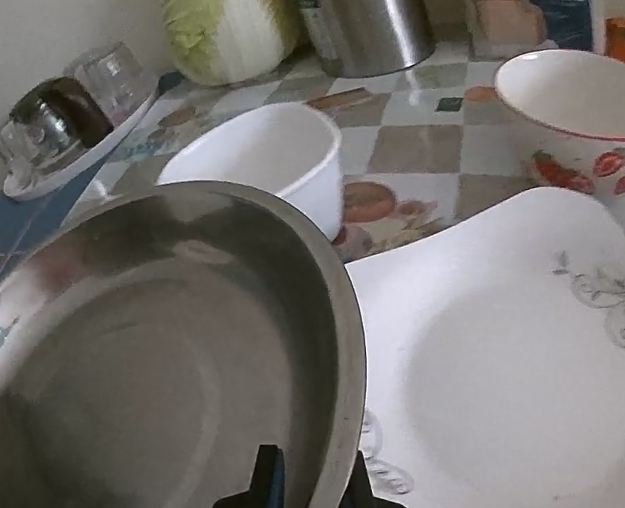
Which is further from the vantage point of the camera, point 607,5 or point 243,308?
point 607,5

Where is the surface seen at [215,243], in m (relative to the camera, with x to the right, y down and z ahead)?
(-0.042, -0.005, 0.200)

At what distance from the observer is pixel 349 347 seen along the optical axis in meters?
0.123

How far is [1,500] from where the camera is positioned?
0.503 ft

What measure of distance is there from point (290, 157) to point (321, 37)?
0.197 metres

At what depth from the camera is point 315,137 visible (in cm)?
27.2

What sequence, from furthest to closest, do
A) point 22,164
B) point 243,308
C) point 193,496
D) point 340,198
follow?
point 22,164, point 340,198, point 243,308, point 193,496

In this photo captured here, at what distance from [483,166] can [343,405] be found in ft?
0.764

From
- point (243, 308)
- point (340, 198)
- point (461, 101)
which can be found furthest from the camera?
point (461, 101)

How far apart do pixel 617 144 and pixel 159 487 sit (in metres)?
0.258

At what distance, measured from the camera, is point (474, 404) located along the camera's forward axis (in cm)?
18.2

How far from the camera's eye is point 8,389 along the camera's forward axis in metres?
0.198

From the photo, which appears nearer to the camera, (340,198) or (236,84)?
(340,198)

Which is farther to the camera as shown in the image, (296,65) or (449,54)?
(296,65)

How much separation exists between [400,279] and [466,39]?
36.2 cm

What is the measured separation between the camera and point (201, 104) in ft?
1.664

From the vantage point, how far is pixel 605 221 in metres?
0.198

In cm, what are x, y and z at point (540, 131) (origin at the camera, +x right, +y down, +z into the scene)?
(11.8, -6.9, 21.6)

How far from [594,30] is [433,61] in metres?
0.166

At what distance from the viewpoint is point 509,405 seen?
0.577 feet

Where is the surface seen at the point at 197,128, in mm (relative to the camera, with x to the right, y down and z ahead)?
(-119, -136, 465)

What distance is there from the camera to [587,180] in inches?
8.74

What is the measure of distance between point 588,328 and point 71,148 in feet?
1.864
